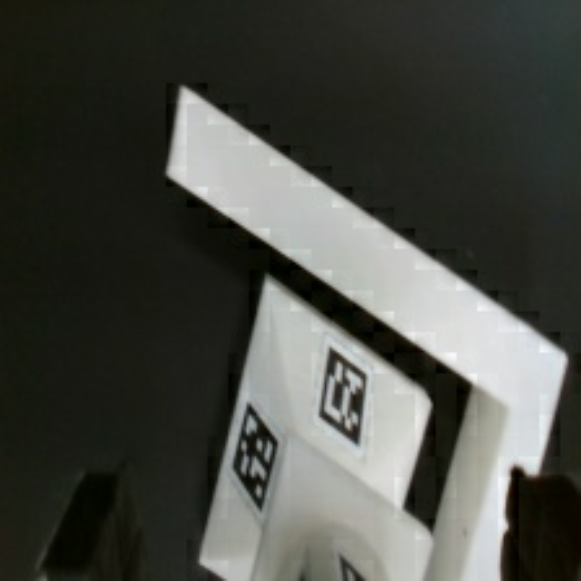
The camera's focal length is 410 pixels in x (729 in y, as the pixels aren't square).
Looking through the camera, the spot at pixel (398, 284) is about 167 millimeters away.
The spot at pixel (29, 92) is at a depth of 181 millimeters.
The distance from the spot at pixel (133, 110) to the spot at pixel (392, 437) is 144 millimeters.
